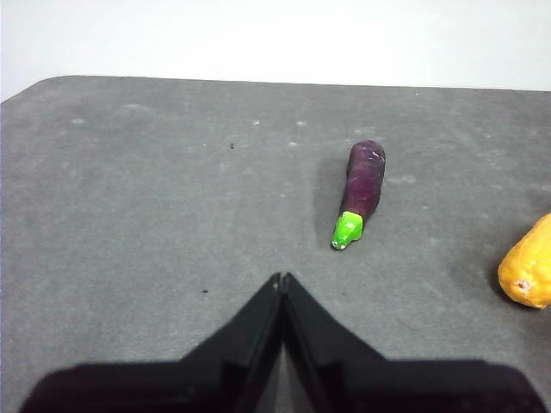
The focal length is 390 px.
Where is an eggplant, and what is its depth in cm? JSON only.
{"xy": [362, 192], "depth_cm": 34.8}
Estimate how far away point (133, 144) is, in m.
0.470
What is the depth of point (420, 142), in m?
0.516
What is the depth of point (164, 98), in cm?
61.4
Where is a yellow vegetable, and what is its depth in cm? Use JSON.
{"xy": [529, 268], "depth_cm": 26.8}
